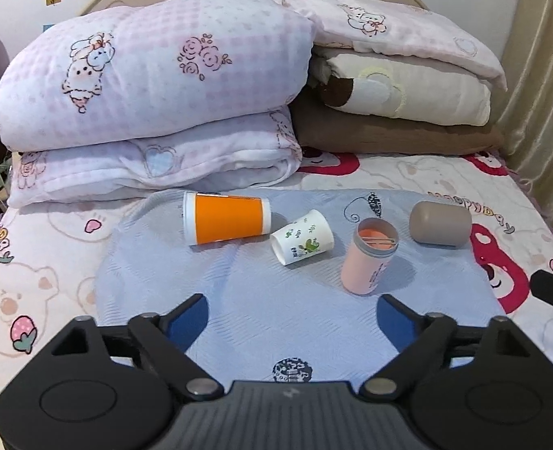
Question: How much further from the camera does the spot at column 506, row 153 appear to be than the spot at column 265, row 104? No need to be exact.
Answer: 55 centimeters

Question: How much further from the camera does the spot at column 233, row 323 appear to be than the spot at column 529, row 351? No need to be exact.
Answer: 34 centimeters

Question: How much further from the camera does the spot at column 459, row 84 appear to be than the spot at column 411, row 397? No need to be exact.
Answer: 55 centimeters

